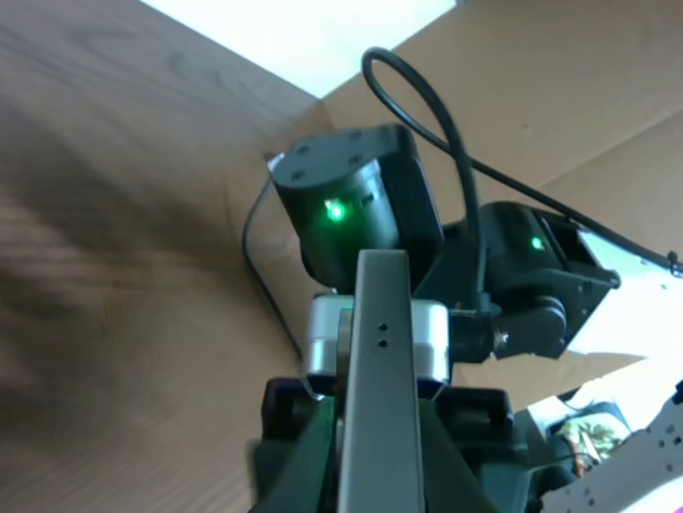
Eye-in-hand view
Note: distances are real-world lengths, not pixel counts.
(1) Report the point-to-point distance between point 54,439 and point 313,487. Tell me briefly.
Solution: That's roughly 272mm.
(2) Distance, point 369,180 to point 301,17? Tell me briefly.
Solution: I'd say 700mm.
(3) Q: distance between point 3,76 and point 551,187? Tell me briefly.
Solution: They're about 861mm apart.
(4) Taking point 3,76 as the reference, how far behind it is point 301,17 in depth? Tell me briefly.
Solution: 432mm behind.
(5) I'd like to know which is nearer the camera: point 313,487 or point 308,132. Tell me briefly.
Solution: That's point 313,487.
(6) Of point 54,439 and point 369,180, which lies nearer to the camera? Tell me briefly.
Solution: The closer one is point 369,180.
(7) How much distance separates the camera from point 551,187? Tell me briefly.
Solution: The camera is 921mm from point 551,187.
